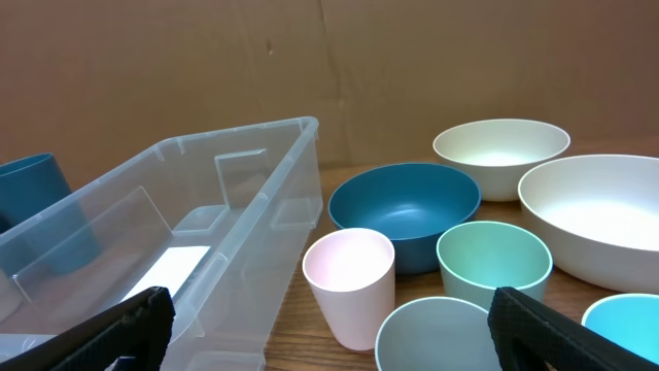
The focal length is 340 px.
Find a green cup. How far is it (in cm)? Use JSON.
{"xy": [492, 256], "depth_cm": 27.8}
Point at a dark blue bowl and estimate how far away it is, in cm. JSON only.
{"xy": [408, 200], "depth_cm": 45.4}
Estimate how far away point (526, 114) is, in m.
0.55
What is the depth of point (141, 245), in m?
0.47
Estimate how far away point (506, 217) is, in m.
0.41
